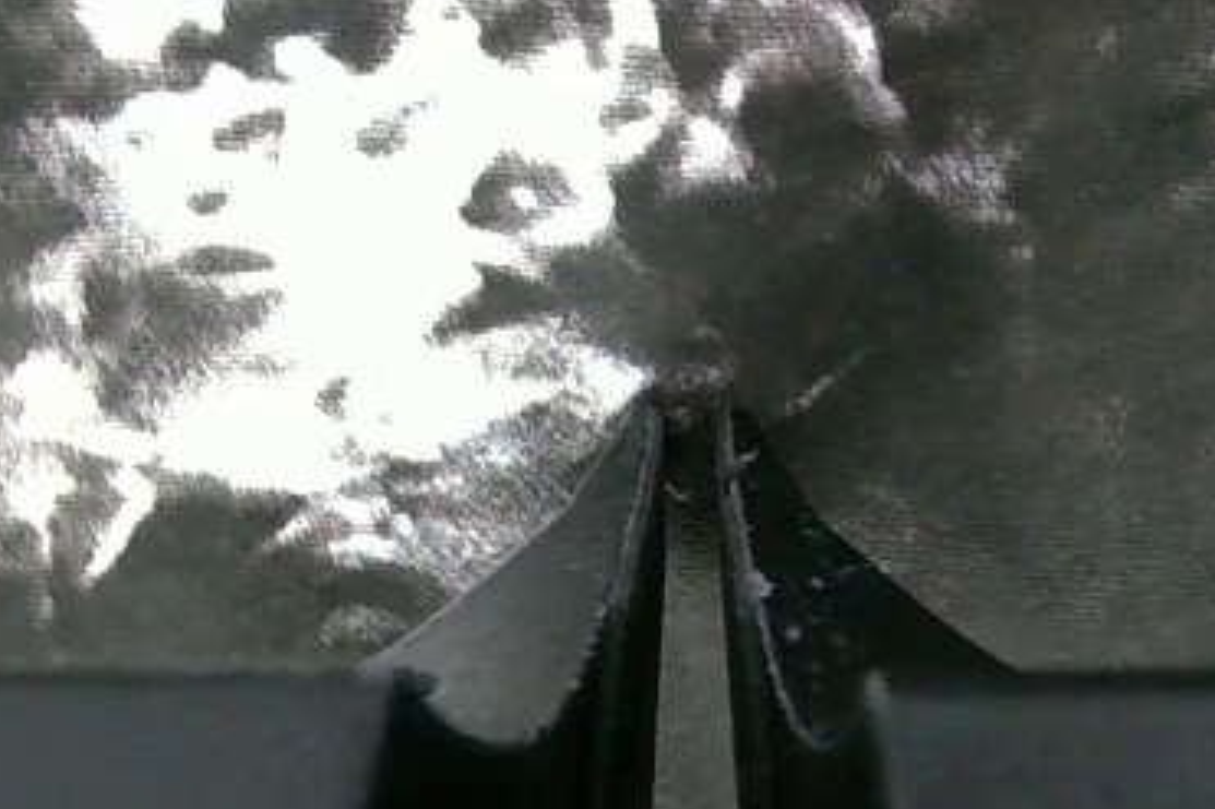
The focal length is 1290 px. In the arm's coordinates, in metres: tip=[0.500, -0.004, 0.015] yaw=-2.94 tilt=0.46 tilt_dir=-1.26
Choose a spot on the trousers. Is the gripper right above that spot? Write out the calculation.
Trousers: at (1134, 129)
Spot straight below the gripper: (685, 440)
Offset right in the picture ≈ 0.046 m
Offset up in the picture ≈ 0.040 m
Picture right, in the arm's axes = (cos(yaw), sin(yaw)) = (cos(-2.94), sin(-2.94)) = (-0.980, -0.200)
Picture up, in the arm's axes = (-sin(yaw), cos(yaw)) = (0.200, -0.980)
Move = offset right · picture right + offset up · picture up = 0.046 · (-0.980, -0.200) + 0.040 · (0.200, -0.980) = (-0.037, -0.048) m
New position = tip + move = (0.500, -0.004) + (-0.037, -0.048) = (0.463, -0.052) m
Distance to move = √((-0.037)² + (-0.048)²) = 0.061 m
Lined up (within 0.02 m)? 0.061 ≥ 0.02, so no
